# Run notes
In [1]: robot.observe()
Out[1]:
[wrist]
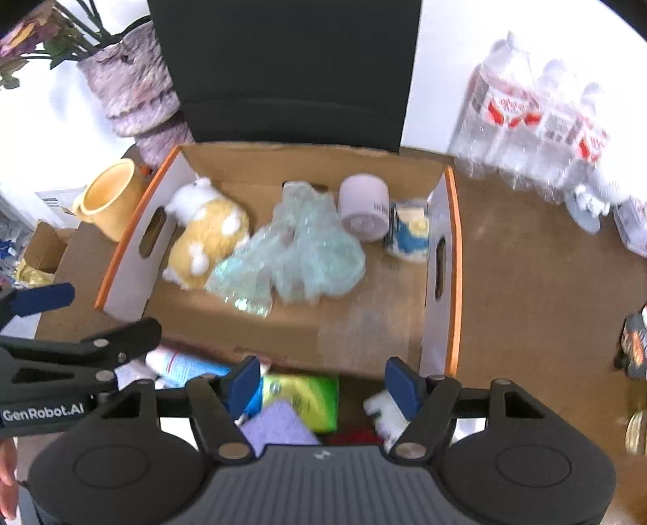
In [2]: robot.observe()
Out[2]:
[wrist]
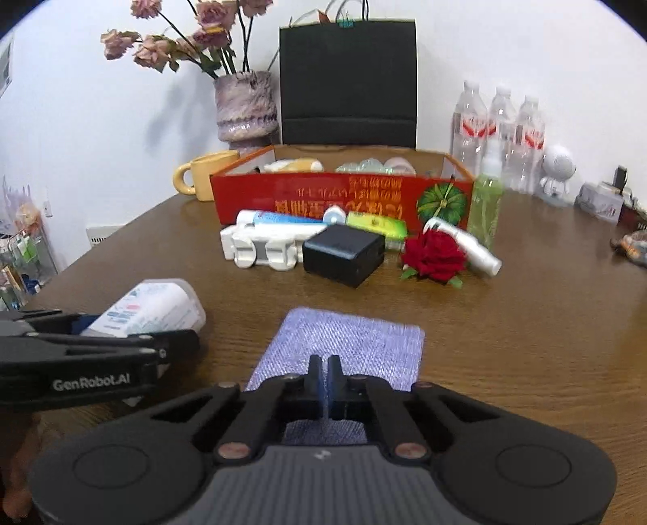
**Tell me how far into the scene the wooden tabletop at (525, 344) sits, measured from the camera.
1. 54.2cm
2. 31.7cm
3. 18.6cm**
3.

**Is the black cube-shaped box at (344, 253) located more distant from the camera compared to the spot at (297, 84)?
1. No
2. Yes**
1.

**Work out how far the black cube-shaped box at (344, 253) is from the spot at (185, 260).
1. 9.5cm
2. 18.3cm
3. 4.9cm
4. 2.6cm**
2.

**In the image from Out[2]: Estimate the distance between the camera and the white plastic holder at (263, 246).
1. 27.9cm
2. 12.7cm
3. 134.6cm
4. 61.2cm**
1.

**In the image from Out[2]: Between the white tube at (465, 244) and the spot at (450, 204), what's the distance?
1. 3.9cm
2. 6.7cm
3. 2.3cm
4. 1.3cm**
2.

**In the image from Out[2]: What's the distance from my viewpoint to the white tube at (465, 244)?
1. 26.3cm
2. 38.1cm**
1.

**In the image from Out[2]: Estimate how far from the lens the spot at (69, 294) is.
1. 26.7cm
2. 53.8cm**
1.

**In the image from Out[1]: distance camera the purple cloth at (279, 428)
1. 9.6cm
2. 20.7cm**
2.

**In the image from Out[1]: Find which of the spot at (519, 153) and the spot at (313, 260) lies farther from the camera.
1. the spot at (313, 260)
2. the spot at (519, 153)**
2.

